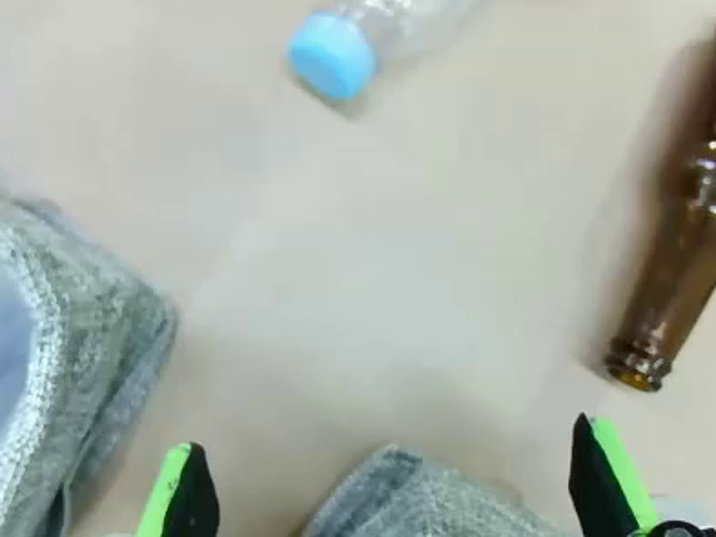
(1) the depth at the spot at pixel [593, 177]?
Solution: 27.7cm.
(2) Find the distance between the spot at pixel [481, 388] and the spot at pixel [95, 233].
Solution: 17.5cm.
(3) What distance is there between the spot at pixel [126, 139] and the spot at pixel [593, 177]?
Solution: 20.7cm.
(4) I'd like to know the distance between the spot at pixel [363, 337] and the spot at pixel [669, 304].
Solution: 12.1cm.
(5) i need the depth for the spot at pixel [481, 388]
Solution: 25.9cm.
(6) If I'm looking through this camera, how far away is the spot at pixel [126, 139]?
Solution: 28.3cm.
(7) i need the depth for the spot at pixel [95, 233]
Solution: 27.3cm.
